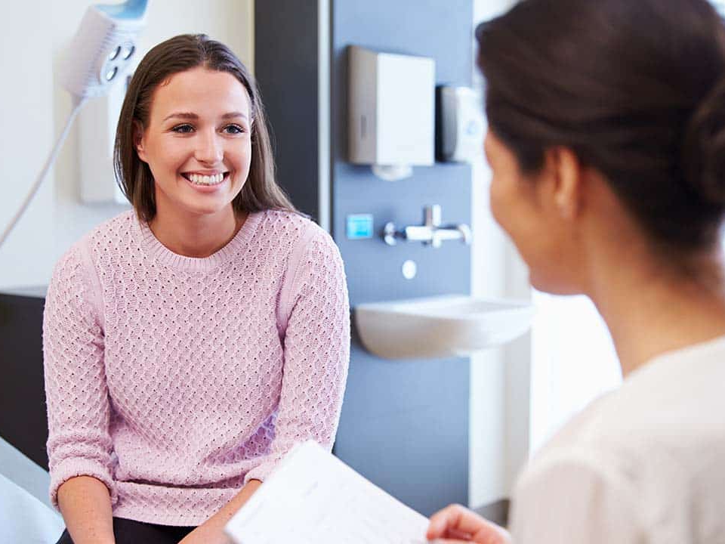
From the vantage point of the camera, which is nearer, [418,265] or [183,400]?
[183,400]

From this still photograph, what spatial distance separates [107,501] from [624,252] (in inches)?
37.6

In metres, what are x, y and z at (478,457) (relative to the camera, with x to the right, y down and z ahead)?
(0.41, 0.65, 3.28)

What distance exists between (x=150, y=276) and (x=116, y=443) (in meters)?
0.27

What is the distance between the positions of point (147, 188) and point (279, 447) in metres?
0.47

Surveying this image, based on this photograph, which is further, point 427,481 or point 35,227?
point 427,481

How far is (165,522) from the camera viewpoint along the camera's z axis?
1369mm

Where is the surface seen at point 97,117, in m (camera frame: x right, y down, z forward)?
(-0.65, -0.38, 2.30)

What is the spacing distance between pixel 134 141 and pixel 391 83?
1.15 meters

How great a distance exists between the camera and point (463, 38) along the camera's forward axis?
2.82 metres

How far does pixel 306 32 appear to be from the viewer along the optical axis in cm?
247

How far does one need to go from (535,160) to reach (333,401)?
814 millimetres

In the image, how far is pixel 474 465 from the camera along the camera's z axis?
3266 millimetres

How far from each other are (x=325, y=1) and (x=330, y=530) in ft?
5.81

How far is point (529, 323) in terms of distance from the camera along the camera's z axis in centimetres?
257

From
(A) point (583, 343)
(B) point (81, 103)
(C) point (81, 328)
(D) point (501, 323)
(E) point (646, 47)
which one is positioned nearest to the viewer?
(E) point (646, 47)

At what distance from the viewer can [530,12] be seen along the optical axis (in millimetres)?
679

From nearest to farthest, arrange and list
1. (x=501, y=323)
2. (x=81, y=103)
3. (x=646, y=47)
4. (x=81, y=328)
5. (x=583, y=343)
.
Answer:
(x=646, y=47) → (x=81, y=328) → (x=81, y=103) → (x=501, y=323) → (x=583, y=343)

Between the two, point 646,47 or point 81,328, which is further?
point 81,328

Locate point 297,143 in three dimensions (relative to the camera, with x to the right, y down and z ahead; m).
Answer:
(-0.17, -0.34, 2.51)

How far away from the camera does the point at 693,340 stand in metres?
0.64

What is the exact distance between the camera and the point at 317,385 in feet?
4.61

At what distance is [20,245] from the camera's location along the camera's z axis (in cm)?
222
